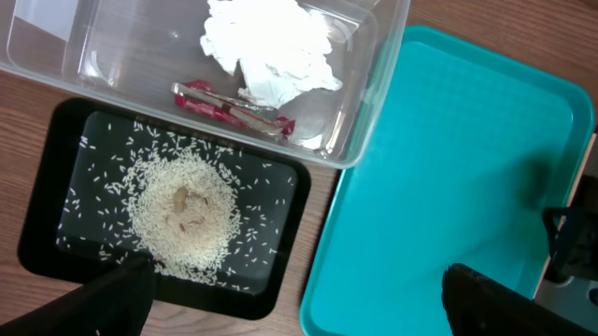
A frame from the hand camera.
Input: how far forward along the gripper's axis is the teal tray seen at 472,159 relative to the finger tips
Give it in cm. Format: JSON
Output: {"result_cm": 28.9}
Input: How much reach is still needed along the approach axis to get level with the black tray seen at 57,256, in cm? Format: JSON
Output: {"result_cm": 19.1}
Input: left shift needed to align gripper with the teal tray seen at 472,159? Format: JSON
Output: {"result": false}
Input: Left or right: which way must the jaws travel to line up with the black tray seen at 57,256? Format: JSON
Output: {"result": "left"}
